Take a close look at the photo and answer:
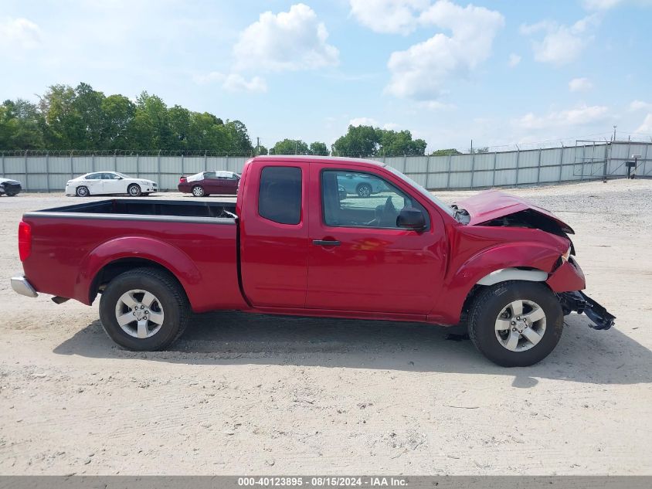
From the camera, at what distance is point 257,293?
15.3ft

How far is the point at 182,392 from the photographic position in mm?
3933

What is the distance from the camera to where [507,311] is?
14.6ft

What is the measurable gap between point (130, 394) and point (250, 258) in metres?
1.54

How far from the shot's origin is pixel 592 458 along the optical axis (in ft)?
10.3

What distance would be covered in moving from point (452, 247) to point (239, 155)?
3428 centimetres

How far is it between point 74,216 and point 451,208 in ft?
12.5

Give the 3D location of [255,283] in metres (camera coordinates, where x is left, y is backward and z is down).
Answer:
(0.68, -4.63, 0.37)

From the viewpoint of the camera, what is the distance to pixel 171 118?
2757 inches

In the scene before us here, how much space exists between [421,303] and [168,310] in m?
2.41

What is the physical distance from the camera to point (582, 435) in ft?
11.1

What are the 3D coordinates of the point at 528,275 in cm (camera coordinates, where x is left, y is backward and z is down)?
(-185, -439, 28)

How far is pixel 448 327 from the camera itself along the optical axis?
18.2ft

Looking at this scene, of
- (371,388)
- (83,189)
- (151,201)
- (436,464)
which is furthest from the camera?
(83,189)

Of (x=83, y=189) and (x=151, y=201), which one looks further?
(x=83, y=189)

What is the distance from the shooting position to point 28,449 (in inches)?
124

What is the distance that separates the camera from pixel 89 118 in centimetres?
6021

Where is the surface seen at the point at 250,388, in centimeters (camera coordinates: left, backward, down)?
(63, -401, 119)

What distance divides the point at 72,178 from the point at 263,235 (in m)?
36.1

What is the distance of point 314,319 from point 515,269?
2.43m

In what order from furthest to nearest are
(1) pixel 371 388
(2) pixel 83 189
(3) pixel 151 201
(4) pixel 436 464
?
(2) pixel 83 189 > (3) pixel 151 201 > (1) pixel 371 388 > (4) pixel 436 464

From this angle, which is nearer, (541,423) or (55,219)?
(541,423)

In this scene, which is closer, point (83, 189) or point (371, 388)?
point (371, 388)
